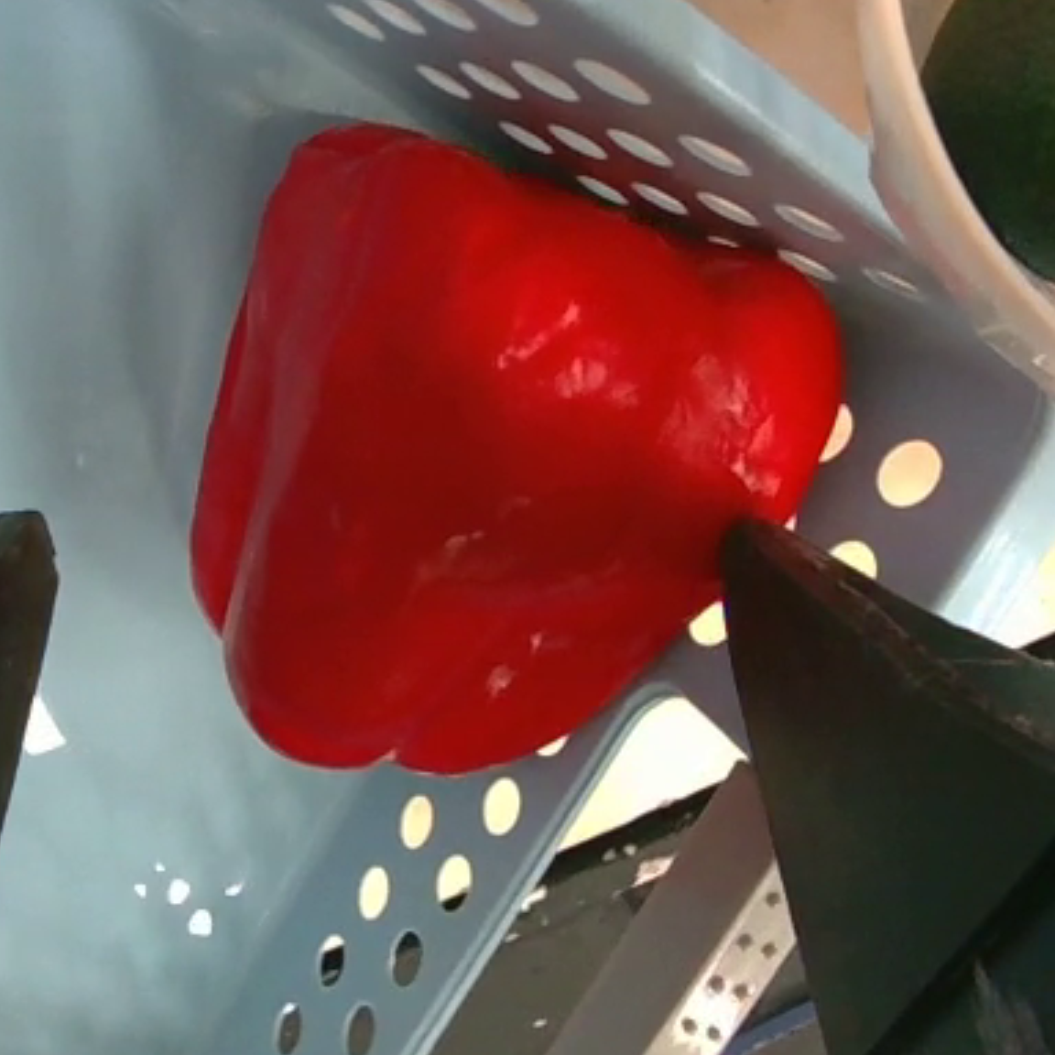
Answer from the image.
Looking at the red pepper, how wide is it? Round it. 7 cm.
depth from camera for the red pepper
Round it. 13 cm.
